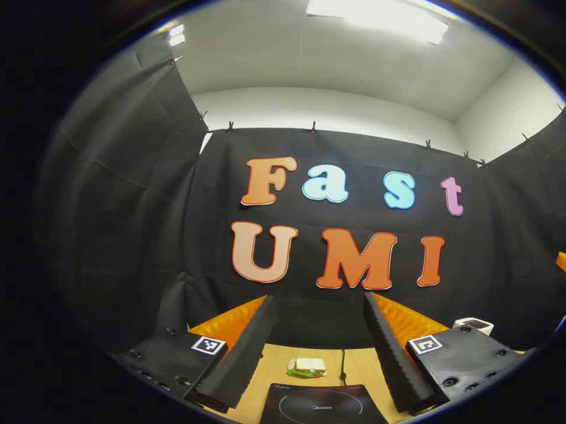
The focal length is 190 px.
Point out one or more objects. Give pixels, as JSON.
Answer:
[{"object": "induction cooktop", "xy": [323, 403]}, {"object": "table", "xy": [361, 368]}]

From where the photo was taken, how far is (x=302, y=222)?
805 millimetres

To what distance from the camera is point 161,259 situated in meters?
0.686

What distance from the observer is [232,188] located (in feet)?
2.988

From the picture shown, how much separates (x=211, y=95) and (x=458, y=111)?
3.058 m

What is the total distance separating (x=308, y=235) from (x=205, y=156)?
74.3cm

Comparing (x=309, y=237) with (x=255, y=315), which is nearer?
(x=255, y=315)

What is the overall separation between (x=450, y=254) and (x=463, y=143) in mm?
1946

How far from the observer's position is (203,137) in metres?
0.976

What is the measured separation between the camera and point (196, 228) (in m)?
0.862

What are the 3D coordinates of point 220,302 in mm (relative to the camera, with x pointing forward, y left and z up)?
(815, 334, -509)

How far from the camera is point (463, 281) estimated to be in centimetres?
55.3

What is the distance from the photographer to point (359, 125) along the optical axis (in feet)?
4.836

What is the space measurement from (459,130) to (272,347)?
119.29 inches

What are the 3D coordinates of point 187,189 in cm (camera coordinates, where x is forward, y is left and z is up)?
(88.3, 50.0, 12.7)

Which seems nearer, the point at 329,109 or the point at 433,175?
the point at 433,175

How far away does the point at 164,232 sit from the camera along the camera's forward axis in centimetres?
71.9

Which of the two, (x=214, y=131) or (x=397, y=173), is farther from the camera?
(x=214, y=131)
